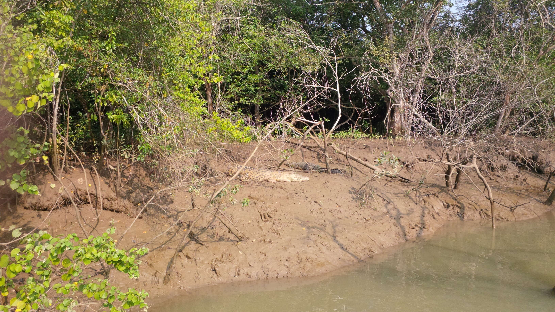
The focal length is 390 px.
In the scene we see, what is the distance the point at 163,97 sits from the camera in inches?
227

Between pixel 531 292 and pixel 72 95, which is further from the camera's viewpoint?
pixel 72 95

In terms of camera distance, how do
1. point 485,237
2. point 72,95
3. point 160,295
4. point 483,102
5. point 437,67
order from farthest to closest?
point 437,67 > point 483,102 > point 485,237 > point 72,95 > point 160,295

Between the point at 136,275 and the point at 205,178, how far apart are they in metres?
1.93

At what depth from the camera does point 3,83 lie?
3.00 m

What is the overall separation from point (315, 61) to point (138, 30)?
5370 millimetres

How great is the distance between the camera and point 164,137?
17.4 ft

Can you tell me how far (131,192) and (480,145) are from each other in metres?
6.91

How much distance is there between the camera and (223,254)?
5.62 meters

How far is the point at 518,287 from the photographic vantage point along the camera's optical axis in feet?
17.0

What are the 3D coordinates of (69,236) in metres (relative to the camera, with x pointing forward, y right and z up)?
(3.01, -1.61, -0.63)

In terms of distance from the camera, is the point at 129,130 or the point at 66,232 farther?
the point at 129,130

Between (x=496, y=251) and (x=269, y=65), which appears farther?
(x=269, y=65)

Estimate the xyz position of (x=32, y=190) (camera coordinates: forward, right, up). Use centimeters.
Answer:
(313, -197, -28)

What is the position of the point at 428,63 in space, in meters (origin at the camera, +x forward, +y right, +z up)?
(8.32, 3.22, 1.98)

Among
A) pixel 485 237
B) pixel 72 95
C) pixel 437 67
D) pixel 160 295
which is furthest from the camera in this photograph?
pixel 437 67

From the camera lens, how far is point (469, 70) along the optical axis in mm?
8023

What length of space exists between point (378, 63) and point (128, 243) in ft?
29.8

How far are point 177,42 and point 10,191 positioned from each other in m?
3.24

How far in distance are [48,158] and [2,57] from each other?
8.88 feet

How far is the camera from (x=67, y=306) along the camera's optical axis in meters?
3.06

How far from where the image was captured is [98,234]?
18.5 ft

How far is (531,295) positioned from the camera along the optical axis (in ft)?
16.1
